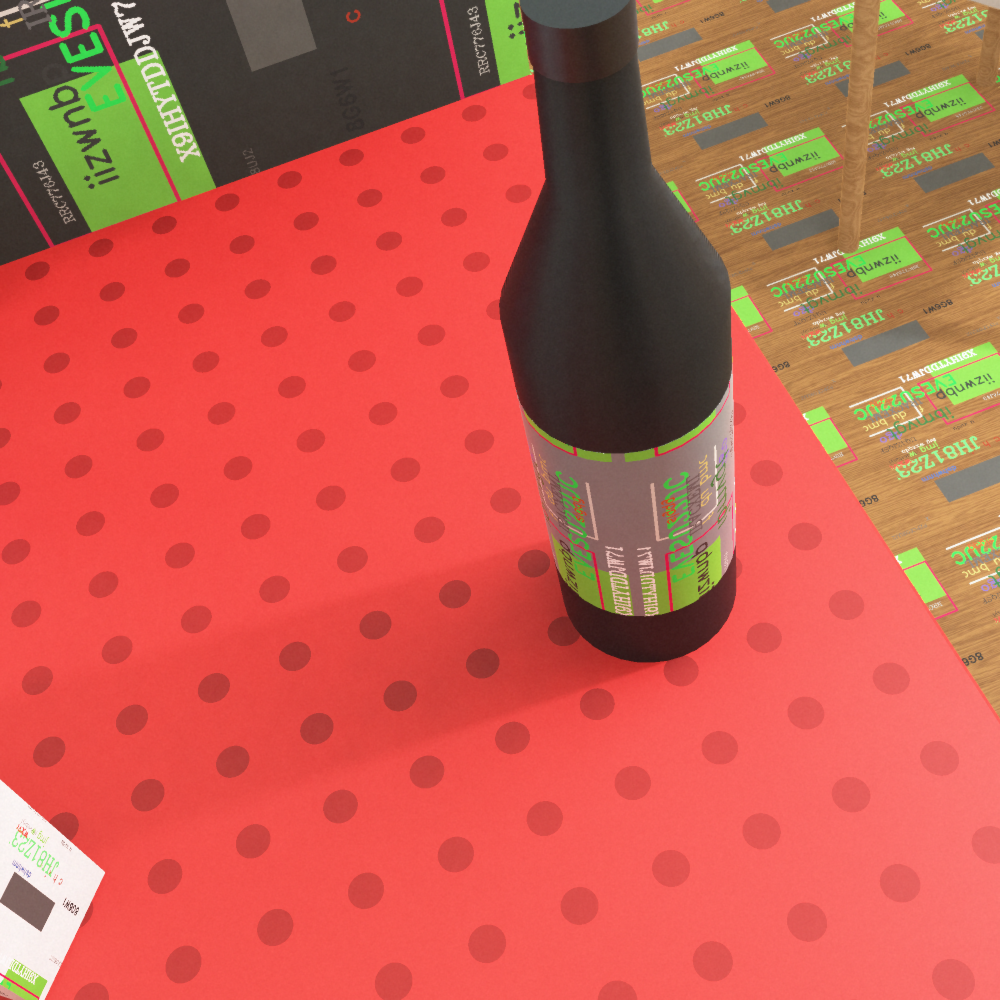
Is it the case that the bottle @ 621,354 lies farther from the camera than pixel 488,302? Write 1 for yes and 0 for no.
0

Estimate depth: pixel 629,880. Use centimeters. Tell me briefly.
The range from the camera to pixel 629,880 is 52.6 cm.

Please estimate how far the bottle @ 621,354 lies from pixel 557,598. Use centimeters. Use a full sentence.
The 3D distance between the bottle @ 621,354 and pixel 557,598 comes to 20.2 cm.

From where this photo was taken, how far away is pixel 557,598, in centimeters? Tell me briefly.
The camera is separated from pixel 557,598 by 60.2 cm.

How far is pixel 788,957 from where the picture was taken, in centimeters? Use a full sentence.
From the viewpoint of this photo, pixel 788,957 is 50.1 cm away.

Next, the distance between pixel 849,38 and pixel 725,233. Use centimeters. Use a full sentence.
Pixel 725,233 lies at a distance from pixel 849,38 of about 43.9 cm.

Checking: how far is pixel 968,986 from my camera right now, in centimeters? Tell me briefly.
Along the camera's viewing axis, pixel 968,986 is 48.6 cm out.

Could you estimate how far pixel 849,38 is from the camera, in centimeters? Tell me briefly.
From the lens, pixel 849,38 is about 205.9 cm away.

